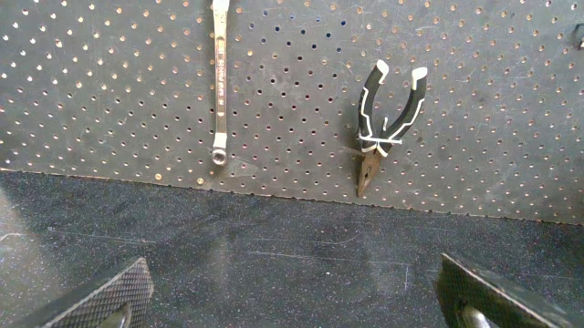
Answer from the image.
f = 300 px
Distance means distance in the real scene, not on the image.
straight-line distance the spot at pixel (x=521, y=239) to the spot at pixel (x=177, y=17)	46.7 cm
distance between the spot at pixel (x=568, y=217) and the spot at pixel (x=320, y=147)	34.7 cm
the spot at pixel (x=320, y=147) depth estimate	34.9 cm
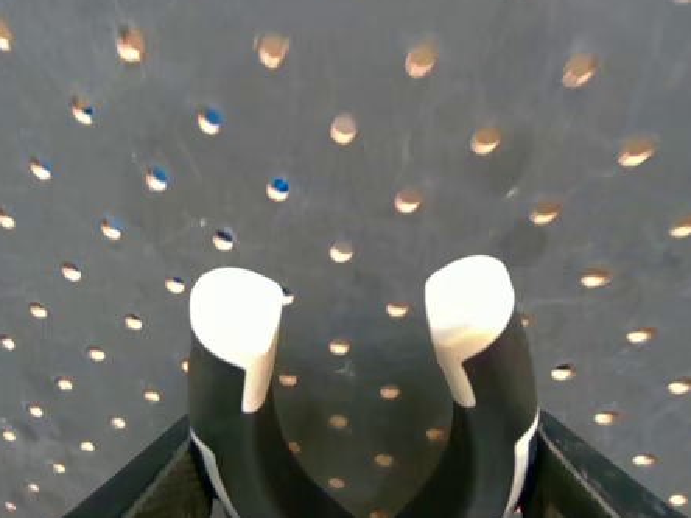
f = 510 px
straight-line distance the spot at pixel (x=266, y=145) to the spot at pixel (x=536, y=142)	5.1 cm
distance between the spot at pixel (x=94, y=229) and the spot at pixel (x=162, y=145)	2.8 cm
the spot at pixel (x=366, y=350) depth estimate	11.9 cm
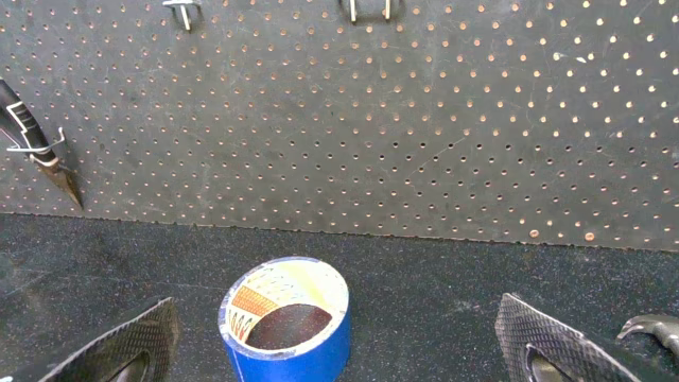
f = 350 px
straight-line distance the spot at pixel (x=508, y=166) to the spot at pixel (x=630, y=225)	13.3 cm
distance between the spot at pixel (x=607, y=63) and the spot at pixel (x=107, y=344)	36.0 cm
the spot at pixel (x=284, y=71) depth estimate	32.5 cm
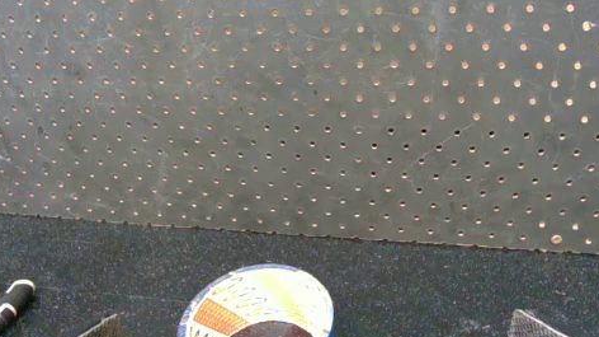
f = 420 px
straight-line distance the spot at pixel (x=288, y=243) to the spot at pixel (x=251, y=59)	16.5 cm
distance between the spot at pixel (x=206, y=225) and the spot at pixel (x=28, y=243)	17.1 cm
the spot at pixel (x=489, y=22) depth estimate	28.9 cm
